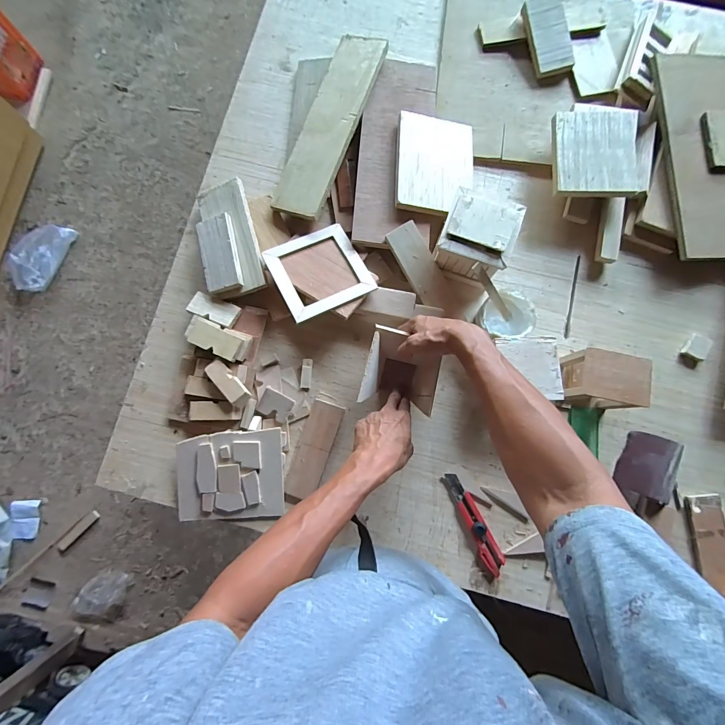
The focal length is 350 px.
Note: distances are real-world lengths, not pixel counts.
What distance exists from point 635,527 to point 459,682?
16.7 cm

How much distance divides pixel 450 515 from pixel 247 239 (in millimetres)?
595

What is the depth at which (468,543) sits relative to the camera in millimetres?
570

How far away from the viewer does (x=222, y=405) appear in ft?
1.91

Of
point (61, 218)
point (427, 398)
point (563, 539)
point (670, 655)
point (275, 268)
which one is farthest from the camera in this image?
point (61, 218)

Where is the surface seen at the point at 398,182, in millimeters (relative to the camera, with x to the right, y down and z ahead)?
(64, -318, 612)

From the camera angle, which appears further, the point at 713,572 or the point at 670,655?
the point at 713,572

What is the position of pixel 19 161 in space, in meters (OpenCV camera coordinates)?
(-1.522, -0.894, 1.538)

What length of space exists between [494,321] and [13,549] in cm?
190.4

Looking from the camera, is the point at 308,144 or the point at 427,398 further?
the point at 308,144

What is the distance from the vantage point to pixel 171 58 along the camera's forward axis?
1.72 m

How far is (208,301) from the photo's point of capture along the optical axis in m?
0.62

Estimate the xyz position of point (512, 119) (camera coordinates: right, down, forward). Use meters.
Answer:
(0.298, -0.482, 0.688)

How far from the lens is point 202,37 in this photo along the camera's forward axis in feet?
5.72

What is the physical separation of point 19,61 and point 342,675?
2.61m

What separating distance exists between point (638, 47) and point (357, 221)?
2.126 ft

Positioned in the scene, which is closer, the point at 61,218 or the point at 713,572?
the point at 713,572

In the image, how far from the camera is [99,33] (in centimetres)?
175.2

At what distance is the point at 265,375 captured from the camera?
0.61 metres

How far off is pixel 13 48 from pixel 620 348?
262.2 centimetres

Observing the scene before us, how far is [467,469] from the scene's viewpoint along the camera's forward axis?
0.59 metres

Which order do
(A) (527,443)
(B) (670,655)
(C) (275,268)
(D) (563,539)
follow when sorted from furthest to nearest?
1. (C) (275,268)
2. (A) (527,443)
3. (D) (563,539)
4. (B) (670,655)

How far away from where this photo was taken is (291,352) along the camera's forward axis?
0.62 m
